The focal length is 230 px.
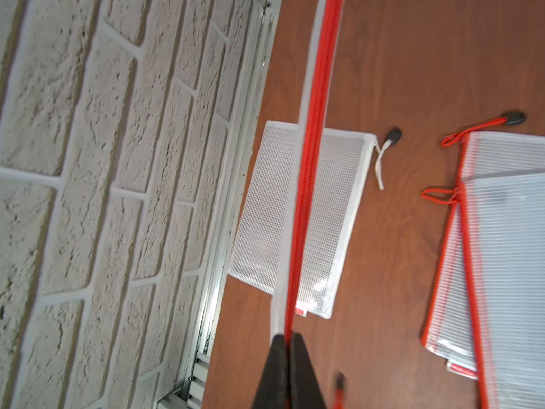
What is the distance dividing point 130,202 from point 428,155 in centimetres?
38.1

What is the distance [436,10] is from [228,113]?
34.0 cm

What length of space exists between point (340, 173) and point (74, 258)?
1.074ft

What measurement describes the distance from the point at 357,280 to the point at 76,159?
0.34 m

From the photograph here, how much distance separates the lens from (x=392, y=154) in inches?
11.69

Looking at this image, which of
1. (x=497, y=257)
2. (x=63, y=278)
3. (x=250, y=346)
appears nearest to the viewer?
(x=497, y=257)

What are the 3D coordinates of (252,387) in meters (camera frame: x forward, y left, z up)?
(0.350, 0.029, -0.256)

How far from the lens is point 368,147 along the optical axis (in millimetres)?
311

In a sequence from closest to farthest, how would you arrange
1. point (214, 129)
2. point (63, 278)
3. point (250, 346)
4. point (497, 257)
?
point (497, 257) → point (63, 278) → point (250, 346) → point (214, 129)

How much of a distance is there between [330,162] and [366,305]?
0.19m

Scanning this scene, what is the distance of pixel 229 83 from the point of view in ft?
1.39

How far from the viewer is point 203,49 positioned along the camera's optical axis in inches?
14.35

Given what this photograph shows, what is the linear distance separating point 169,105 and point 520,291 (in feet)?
1.54

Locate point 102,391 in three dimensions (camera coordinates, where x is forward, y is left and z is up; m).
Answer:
(0.319, 0.219, -0.228)

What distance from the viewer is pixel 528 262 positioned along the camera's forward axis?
0.731ft

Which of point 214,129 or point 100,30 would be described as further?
point 214,129

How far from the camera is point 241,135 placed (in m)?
0.42

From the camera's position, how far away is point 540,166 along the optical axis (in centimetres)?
22.9

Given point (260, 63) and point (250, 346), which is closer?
point (250, 346)

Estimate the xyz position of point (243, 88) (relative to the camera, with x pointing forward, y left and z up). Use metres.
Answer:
(0.427, 0.050, 0.195)

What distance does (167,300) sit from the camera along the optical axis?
0.39 metres

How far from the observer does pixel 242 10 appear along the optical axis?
415 millimetres

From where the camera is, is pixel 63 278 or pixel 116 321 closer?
pixel 63 278
